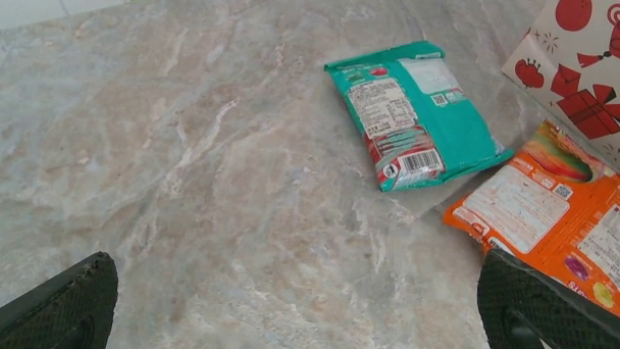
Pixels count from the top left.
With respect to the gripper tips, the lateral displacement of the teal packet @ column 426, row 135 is 114mm to the right.
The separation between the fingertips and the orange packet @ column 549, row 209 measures 296mm.
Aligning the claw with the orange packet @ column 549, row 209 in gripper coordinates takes 200mm to the right and 122mm down.
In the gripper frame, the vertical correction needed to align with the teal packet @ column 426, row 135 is 87mm down.
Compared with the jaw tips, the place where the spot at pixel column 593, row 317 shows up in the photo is lower.
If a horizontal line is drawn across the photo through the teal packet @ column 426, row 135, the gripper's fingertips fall below it.
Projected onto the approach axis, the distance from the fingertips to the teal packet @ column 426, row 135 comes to 238mm.
